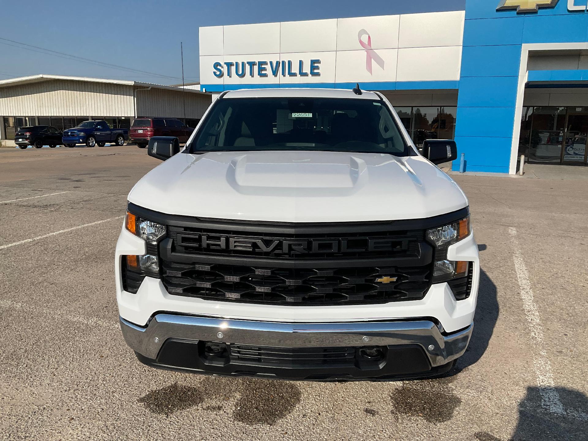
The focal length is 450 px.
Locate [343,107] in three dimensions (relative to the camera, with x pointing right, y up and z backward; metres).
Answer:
(0.42, 0.95, -3.78)

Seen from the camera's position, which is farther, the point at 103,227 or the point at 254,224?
the point at 103,227

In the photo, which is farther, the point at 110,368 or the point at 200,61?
the point at 200,61

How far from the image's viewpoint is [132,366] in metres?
2.95

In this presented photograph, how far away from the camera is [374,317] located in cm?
214

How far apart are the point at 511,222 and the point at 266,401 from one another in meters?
6.65

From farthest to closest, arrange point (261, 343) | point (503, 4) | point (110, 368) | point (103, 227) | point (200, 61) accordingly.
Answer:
point (200, 61), point (503, 4), point (103, 227), point (110, 368), point (261, 343)

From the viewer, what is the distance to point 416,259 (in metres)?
2.15

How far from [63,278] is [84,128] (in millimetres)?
29437

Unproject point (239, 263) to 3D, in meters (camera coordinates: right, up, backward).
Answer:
(-0.26, -0.20, -2.14)

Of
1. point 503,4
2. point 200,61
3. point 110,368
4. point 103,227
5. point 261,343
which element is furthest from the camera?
point 200,61

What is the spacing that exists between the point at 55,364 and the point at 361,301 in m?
2.14

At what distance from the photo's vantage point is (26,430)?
234 cm

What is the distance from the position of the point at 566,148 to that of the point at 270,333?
75.6 ft

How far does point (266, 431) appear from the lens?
236 cm

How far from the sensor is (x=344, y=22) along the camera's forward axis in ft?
61.6

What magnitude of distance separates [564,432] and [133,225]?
2524mm

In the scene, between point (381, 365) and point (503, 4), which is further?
point (503, 4)

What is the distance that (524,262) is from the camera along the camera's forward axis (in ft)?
17.8

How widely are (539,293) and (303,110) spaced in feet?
9.72

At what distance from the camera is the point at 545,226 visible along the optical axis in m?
7.59

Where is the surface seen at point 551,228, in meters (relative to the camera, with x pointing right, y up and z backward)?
(4.26, -0.14, -7.38)

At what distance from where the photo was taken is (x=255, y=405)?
2582 millimetres
